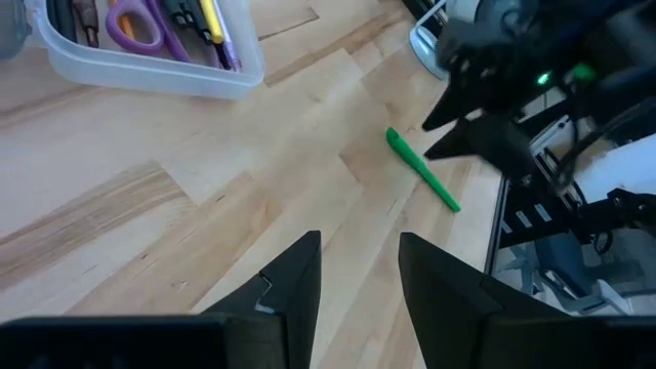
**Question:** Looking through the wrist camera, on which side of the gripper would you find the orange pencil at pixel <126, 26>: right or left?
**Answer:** left

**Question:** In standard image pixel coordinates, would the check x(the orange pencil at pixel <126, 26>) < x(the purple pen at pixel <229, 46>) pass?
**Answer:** yes

